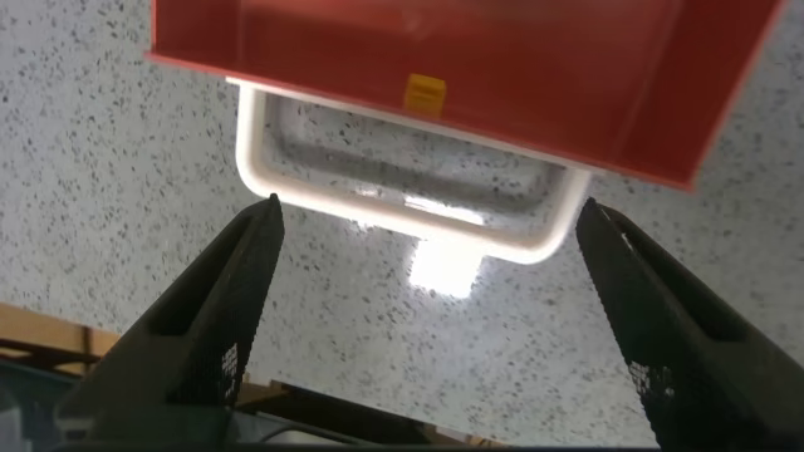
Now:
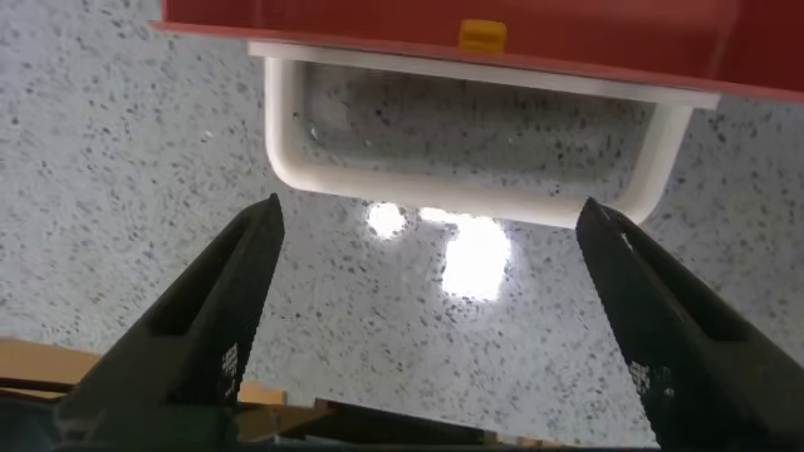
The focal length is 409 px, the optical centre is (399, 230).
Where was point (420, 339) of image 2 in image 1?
[363, 334]
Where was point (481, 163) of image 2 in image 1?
[428, 187]
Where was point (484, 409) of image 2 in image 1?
[414, 402]
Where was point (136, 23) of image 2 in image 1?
[128, 26]
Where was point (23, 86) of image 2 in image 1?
[16, 68]
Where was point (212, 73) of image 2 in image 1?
[195, 80]
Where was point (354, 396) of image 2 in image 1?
[301, 379]
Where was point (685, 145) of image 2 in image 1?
[601, 191]
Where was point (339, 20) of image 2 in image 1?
[313, 49]
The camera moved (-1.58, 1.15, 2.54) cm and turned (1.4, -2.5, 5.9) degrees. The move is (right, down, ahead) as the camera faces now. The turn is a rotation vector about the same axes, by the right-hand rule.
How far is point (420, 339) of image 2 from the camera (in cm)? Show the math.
Match in image 1: (363, 334)
Lens distortion: small
Corrected for the turn = (363, 334) rotated by (-1.4, 2.5, -5.9) degrees = (392, 347)
Disparity in x = 392 - 420 = -28 px
Pixels from centre = 392 - 399 = -7 px
Depth = (focal length * move right - pixels from centre * move ahead) / disparity = (409 * (-1.58) - (-7) * 2.54) / (-28) = (-646.22 - (-17.78)) / (-28) = -628.44 / (-28) = 22.4 cm
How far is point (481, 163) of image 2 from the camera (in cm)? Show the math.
Match in image 1: (428, 187)
Lens distortion: small
Corrected for the turn = (428, 187) rotated by (-1.4, 2.5, -5.9) degrees = (442, 193)
Disparity in x = 442 - 481 = -39 px
Pixels from centre = 442 - 399 = 43 px
Depth = (focal length * move right - pixels from centre * move ahead) / disparity = (409 * (-1.58) - 43 * 2.54) / (-39) = (-646.22 - 109.22) / (-39) = -755.44 / (-39) = 19.4 cm
